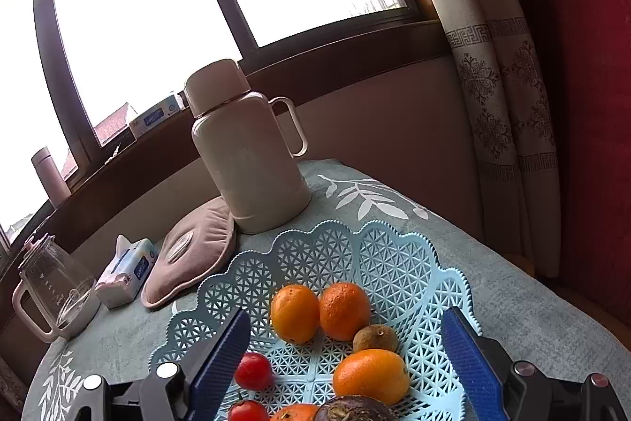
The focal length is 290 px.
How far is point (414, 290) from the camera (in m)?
0.18
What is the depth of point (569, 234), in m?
0.76
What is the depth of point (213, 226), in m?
0.38
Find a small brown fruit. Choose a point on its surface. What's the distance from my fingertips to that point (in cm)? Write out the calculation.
Where the fingertips would meet: at (345, 315), depth: about 12.9 cm
Small brown fruit: at (375, 340), depth: about 16.5 cm
Forward = object depth - fingertip depth = 16.5 - 12.9 = 3.6 cm
Right of the fingertips: about 1.8 cm
Down from the fingertips: about 2.6 cm
Straight-line distance = sqrt(forward^2 + right^2 + down^2) = sqrt(3.6^2 + 1.8^2 + 2.6^2) = 4.8 cm
